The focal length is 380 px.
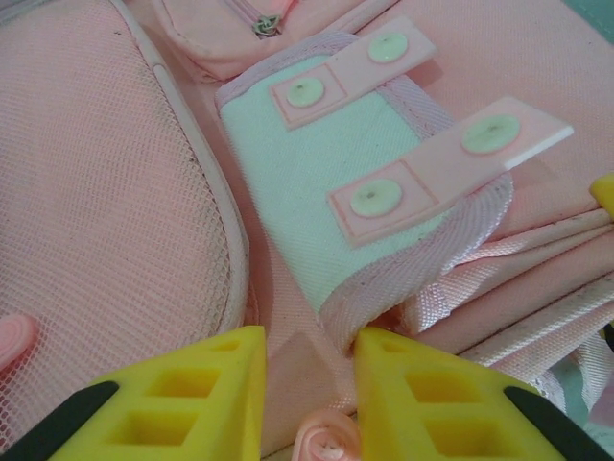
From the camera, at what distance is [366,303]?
0.09m

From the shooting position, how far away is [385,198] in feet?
0.33

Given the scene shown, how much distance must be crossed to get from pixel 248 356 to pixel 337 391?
0.04 meters

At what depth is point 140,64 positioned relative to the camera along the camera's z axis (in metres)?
0.15

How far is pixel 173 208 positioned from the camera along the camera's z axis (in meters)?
0.12

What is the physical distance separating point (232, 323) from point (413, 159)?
0.222 ft

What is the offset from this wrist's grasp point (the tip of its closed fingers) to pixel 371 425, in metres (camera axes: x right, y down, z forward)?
(0.012, 0.009, -0.022)

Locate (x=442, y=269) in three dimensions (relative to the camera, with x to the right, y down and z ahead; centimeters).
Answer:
(3.1, 0.9, 8.5)

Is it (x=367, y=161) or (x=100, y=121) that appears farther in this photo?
(x=100, y=121)

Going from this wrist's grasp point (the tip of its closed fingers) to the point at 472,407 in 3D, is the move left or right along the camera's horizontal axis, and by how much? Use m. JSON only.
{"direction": "right", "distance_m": 0.025}

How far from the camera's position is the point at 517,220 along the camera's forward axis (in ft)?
0.32

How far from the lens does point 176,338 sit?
0.10 m

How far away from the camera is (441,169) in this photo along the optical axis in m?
0.10

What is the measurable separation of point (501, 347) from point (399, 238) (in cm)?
3.4

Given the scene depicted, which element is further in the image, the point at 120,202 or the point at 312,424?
the point at 120,202

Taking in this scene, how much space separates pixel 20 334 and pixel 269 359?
78 mm

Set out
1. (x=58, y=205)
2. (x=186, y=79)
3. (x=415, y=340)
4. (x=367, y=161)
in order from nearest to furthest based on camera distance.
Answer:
(x=415, y=340)
(x=367, y=161)
(x=58, y=205)
(x=186, y=79)

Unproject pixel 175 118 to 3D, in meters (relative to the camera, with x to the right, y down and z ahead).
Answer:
(-0.047, -0.040, 0.135)

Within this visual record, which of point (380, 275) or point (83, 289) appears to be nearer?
point (380, 275)

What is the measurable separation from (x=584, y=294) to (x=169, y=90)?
0.482ft

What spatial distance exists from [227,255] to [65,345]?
0.06 metres

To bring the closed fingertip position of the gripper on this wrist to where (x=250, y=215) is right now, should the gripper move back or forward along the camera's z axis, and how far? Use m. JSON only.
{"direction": "forward", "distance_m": 0.036}

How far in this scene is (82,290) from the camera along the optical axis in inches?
4.71

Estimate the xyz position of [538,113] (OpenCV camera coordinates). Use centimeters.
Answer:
(6.0, -3.0, 9.6)

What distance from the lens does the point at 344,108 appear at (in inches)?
4.95

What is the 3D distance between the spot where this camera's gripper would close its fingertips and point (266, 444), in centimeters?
2.8

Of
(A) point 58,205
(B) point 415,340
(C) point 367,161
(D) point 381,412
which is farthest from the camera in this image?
(A) point 58,205
